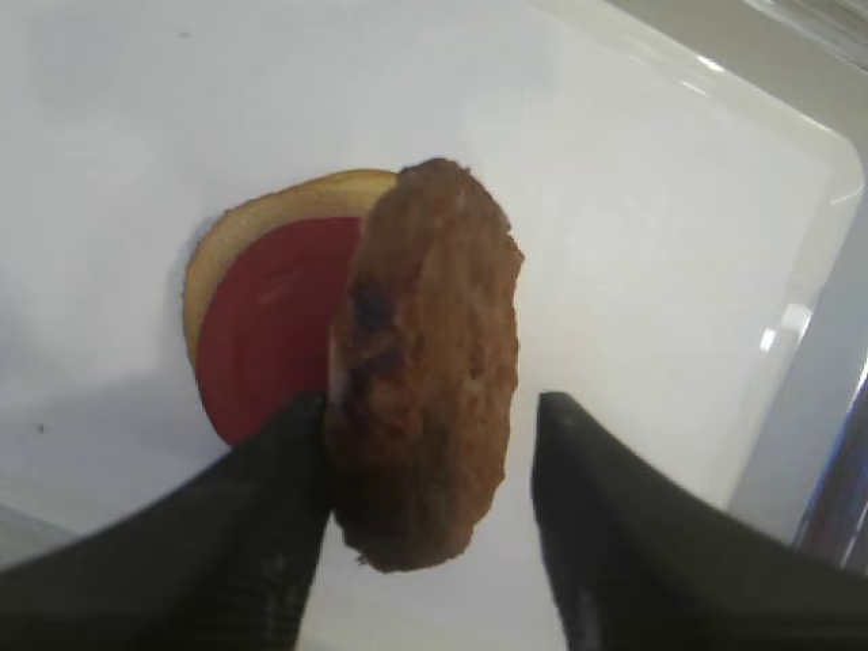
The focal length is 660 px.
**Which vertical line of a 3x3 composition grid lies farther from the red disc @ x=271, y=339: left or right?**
Right

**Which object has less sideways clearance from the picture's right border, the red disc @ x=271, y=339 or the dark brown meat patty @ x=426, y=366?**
The dark brown meat patty

